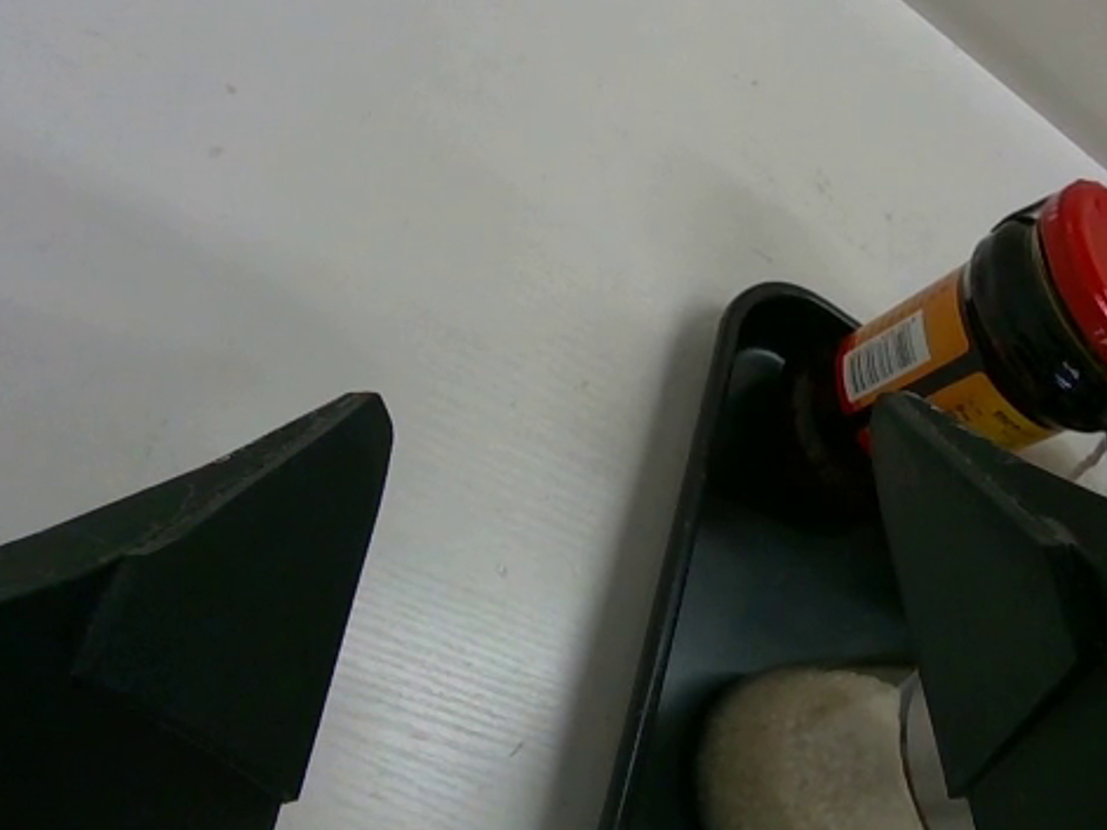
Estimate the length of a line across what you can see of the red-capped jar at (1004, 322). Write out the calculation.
Real size ≈ 5.4 cm
Endpoints: (971, 256), (1057, 428)
Size in pixels = √((1057 - 971)² + (428 - 256)²) = 192 px
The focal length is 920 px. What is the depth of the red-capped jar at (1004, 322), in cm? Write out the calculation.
Distance = focal length × real size / size in pixels = 920 × 5.4 / 192 = 25.9 cm
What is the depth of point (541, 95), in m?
0.348
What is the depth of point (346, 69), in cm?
30.2
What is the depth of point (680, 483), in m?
0.302
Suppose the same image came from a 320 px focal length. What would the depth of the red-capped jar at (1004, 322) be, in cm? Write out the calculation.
Distance = focal length × real size / size in pixels = 320 × 5.4 / 192 = 9.0 cm
